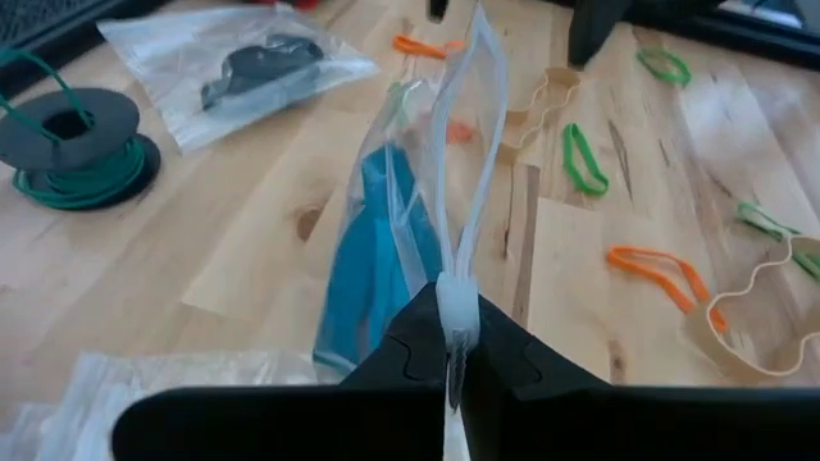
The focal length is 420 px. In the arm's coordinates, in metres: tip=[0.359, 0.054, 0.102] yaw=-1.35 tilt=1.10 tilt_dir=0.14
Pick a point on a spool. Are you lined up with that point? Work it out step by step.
Spool: pixel (81, 158)
Where the gripper would land if lowered vertically: (400, 432)
Gap right in the image ≈ -0.175 m
Gap up in the image ≈ 0.113 m
Image right, in the arm's axes = (cos(yaw), sin(yaw)) = (cos(-1.35), sin(-1.35)) = (0.219, -0.976)
Image up, in the arm's axes = (-sin(yaw), cos(yaw)) = (0.976, 0.219)
Move = gap right × image right + gap up × image up = -0.175 × (0.219, -0.976) + 0.113 × (0.976, 0.219) = (0.072, 0.196) m
New position = tip + move = (0.359, 0.054) + (0.072, 0.196) = (0.431, 0.250) m
Distance to move = √(0.072² + 0.196²) = 0.209 m
Lined up (within 0.02 m)? 0.209 ≥ 0.02, so no
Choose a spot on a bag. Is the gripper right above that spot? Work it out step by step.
Bag: pixel (226, 63)
Where the gripper would land if lowered vertically: (400, 432)
Gap right in the image ≈ -0.140 m
Gap up in the image ≈ 0.238 m
Image right, in the arm's axes = (cos(yaw), sin(yaw)) = (cos(-1.35), sin(-1.35)) = (0.219, -0.976)
Image up, in the arm's axes = (-sin(yaw), cos(yaw)) = (0.976, 0.219)
Move = gap right × image right + gap up × image up = -0.140 × (0.219, -0.976) + 0.238 × (0.976, 0.219) = (0.202, 0.189) m
New position = tip + move = (0.359, 0.054) + (0.202, 0.189) = (0.561, 0.243) m
Distance to move = √(0.202² + 0.189²) = 0.277 m
Lined up (within 0.02 m)? 0.277 ≥ 0.02, so no
